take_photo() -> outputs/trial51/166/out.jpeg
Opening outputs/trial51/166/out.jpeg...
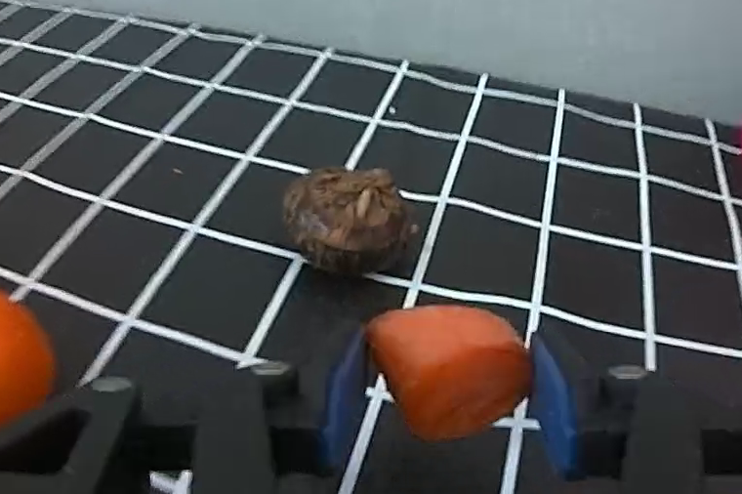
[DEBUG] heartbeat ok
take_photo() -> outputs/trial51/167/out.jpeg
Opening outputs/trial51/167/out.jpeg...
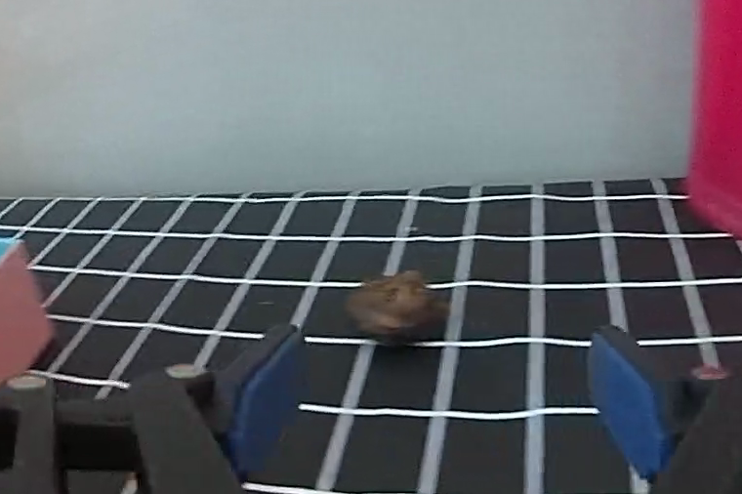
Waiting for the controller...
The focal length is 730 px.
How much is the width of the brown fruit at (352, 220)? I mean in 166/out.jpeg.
approx. 4.3cm

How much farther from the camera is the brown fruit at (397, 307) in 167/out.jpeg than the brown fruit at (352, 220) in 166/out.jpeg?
10.1cm

